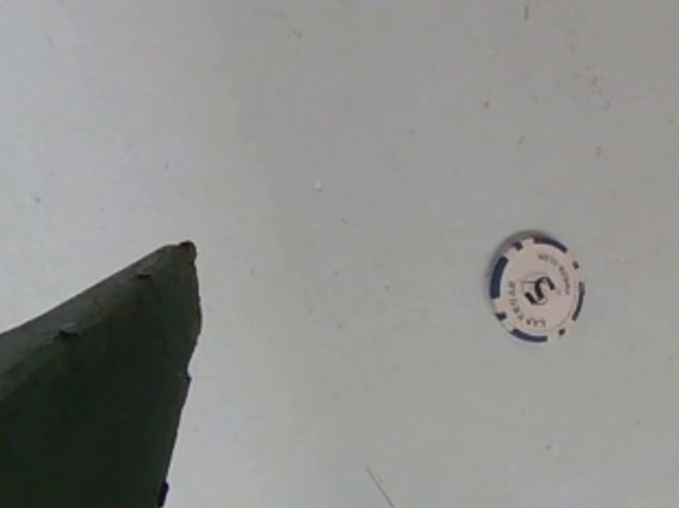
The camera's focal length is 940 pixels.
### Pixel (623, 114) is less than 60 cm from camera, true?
yes

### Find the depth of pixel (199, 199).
31.7 cm

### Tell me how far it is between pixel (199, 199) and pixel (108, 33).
6.1 cm

